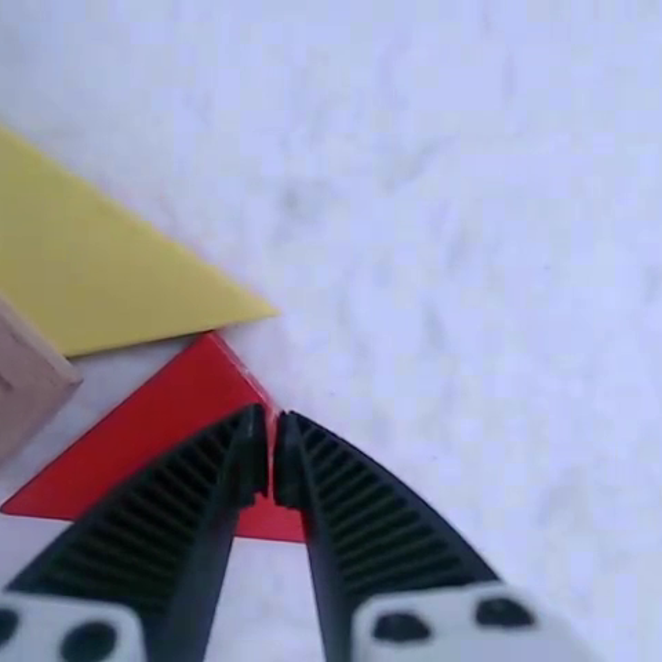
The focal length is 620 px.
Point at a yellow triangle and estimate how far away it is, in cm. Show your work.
Position in the image: (80, 265)
Edge pixels: (32, 322), (113, 202)
Size in the image = √((113 − 32)² + (322 − 202)²) = 145 px
True size ≈ 3.6 cm
Depth = focal length × true size / size in the image = 620 × 3.6 / 145 = 15.4 cm
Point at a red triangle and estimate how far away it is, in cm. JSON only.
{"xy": [206, 385], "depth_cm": 15.1}
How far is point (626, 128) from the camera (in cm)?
15.1
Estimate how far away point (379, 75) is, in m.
0.153
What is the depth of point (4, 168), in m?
0.152
